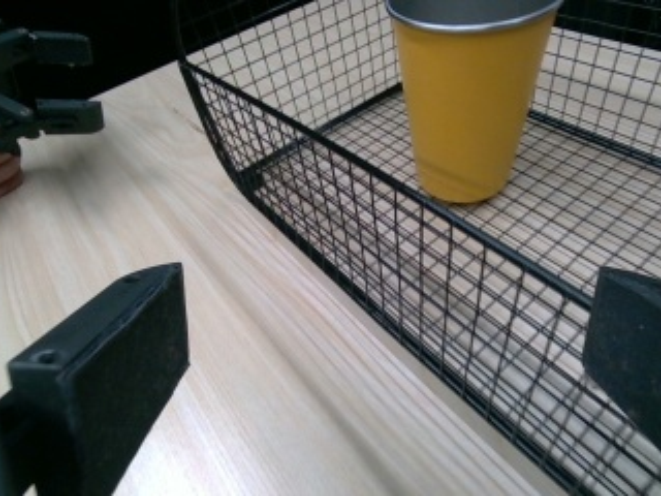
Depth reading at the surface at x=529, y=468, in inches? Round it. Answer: About 7 inches.
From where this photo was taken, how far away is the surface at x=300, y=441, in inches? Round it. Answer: About 8 inches.
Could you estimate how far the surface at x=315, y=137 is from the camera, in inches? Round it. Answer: About 7 inches.
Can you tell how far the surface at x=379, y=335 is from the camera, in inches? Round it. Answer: About 9 inches.
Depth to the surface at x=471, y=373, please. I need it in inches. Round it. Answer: About 8 inches.
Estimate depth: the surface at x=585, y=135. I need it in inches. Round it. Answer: About 12 inches.
